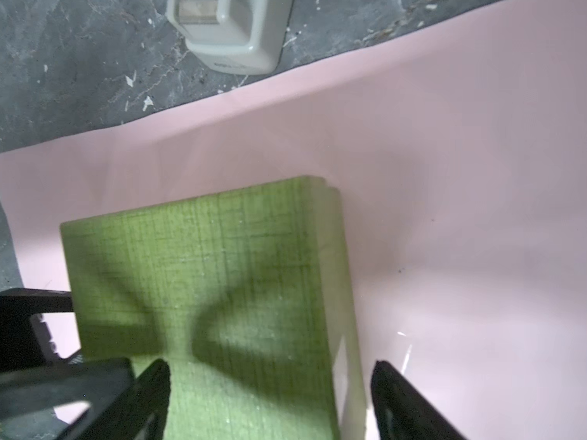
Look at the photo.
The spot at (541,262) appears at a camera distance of 0.125 m.
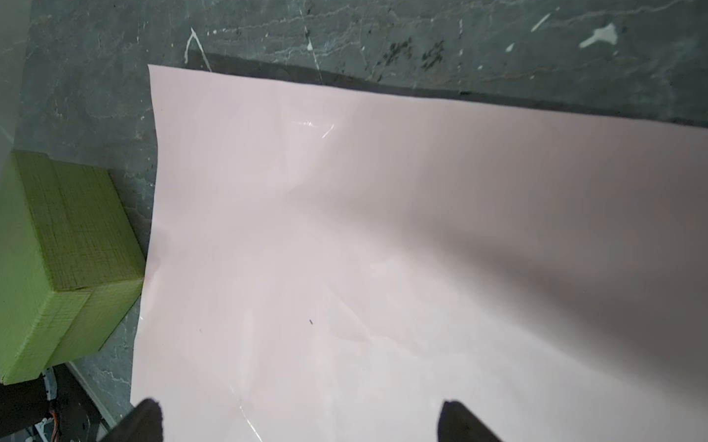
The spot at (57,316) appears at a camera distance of 0.215 m.
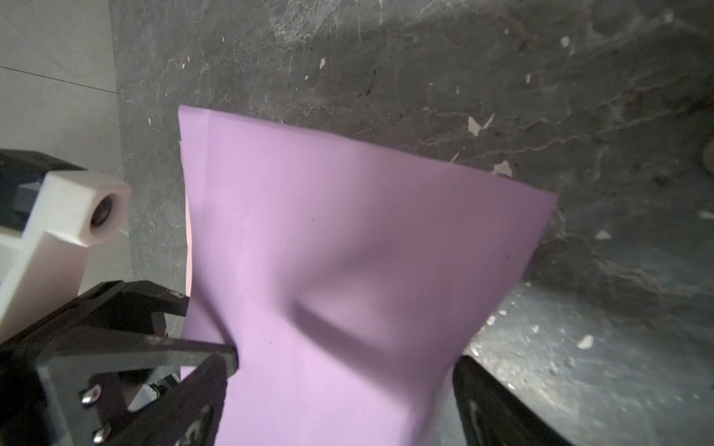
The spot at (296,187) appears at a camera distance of 0.096 m.
